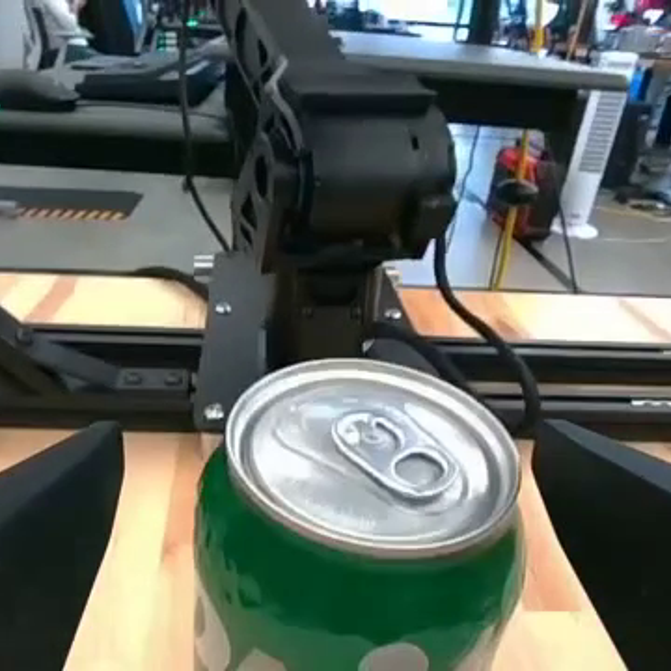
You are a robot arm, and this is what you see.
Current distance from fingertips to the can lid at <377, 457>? The gap is 0.008 m.
